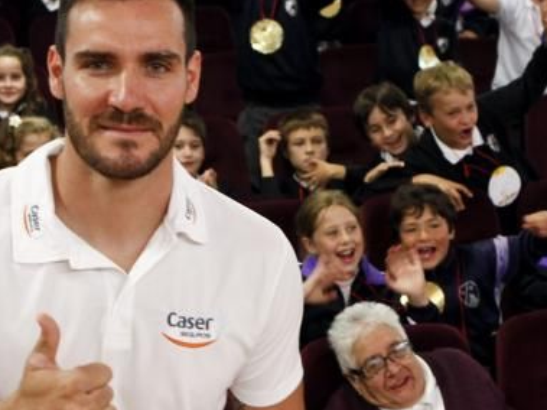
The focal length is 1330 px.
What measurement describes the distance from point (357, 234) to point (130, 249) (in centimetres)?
219

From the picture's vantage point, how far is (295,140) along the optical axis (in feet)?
15.4

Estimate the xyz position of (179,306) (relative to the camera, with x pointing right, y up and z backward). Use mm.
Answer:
(-109, -118, -1544)

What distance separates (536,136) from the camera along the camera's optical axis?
5250 millimetres

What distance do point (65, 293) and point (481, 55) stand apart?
513 centimetres

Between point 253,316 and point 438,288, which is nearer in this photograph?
point 253,316

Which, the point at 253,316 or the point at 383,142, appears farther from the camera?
the point at 383,142

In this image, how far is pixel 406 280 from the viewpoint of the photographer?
12.3 ft

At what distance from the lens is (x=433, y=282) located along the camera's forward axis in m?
3.94

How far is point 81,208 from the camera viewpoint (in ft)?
5.07

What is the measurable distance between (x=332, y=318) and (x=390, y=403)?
0.60 m

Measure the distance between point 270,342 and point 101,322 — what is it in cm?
25

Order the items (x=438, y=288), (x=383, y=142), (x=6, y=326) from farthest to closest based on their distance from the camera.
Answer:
(x=383, y=142) > (x=438, y=288) > (x=6, y=326)

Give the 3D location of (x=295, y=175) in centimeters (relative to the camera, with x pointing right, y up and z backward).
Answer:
(8, 11, -475)

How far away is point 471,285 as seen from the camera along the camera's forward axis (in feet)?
13.1

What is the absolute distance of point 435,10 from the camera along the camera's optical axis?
6.12 metres

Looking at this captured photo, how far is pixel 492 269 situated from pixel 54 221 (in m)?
2.71

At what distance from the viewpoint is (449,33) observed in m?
5.90

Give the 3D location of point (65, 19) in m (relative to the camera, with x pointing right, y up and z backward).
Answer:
(-0.24, 0.22, -1.55)

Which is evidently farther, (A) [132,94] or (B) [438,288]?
(B) [438,288]

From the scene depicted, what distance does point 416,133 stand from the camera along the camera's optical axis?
475 centimetres

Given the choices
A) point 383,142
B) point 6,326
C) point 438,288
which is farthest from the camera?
point 383,142

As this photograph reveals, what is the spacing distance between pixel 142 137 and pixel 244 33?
439 centimetres
